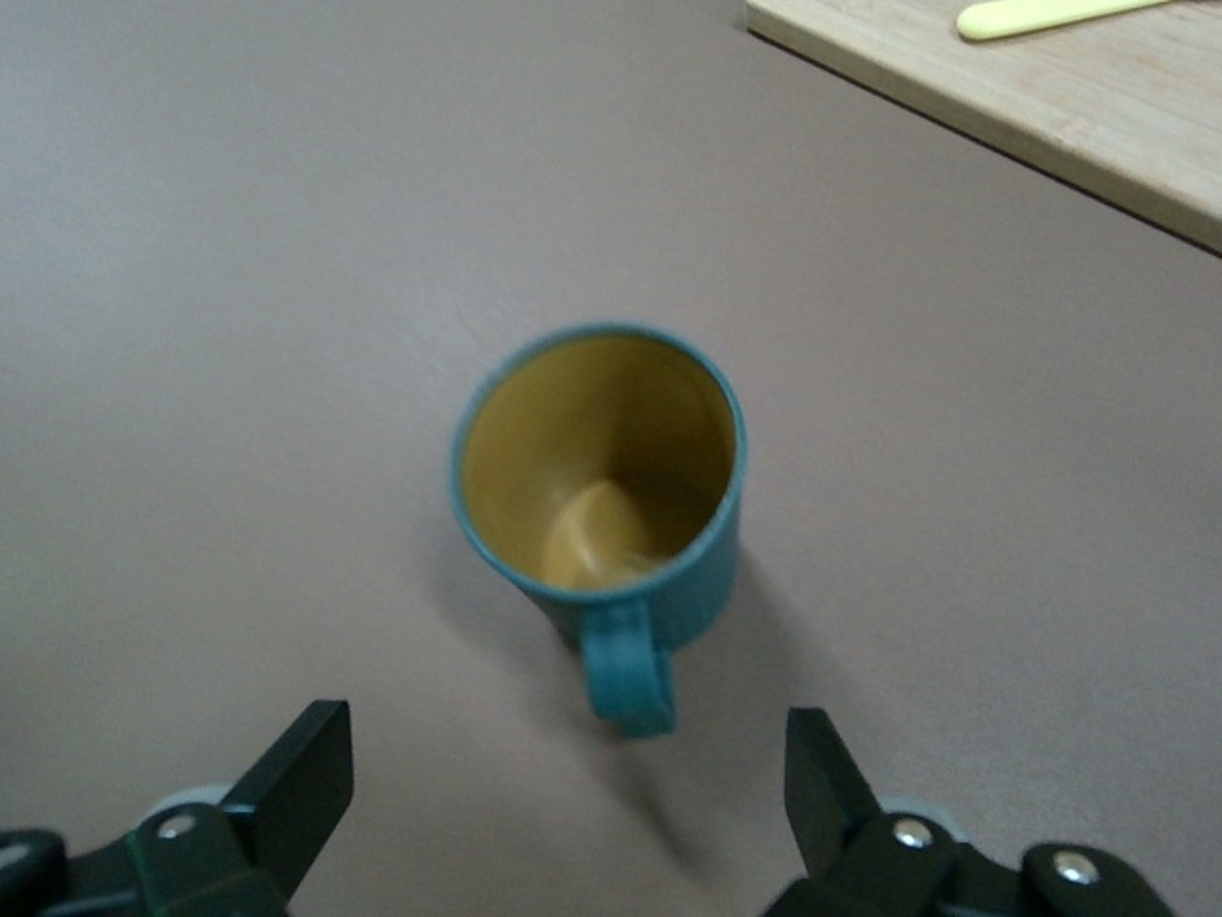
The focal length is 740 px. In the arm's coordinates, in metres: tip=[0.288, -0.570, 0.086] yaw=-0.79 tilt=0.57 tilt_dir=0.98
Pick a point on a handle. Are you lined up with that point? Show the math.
Handle: at (625, 667)
Where the gripper would land: (626, 779)
Error right in the image ~ 0.011 m
Error up in the image ~ 0.020 m
Image right, in the arm's axes = (cos(yaw), sin(yaw)) = (cos(-0.79), sin(-0.79)) = (0.704, -0.710)
Image up, in the arm's axes = (-sin(yaw), cos(yaw)) = (0.710, 0.704)
Move = error right * image right + error up * image up = 0.011 * (0.704, -0.710) + 0.020 * (0.710, 0.704) = (0.022, 0.006) m
Goal = tip + move = (0.288, -0.570) + (0.022, 0.006) = (0.310, -0.564) m
Length of the move = sqrt(0.022**2 + 0.006**2) = 0.023 m
Lined up (within 0.02 m)? 0.023 >= 0.02, so no
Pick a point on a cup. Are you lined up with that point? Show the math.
Cup: at (600, 459)
Where the gripper would land: (626, 779)
Error right in the image ~ -0.005 m
Error up in the image ~ 0.112 m
Image right, in the arm's axes = (cos(yaw), sin(yaw)) = (cos(-0.79), sin(-0.79)) = (0.704, -0.710)
Image up, in the arm's axes = (-sin(yaw), cos(yaw)) = (0.710, 0.704)
Move = error right * image right + error up * image up = -0.005 * (0.704, -0.710) + 0.112 * (0.710, 0.704) = (0.076, 0.082) m
Goal = tip + move = (0.288, -0.570) + (0.076, 0.082) = (0.364, -0.488) m
Length of the move = sqrt(0.076**2 + 0.082**2) = 0.112 m
Lined up (within 0.02 m)? 0.112 >= 0.02, so no
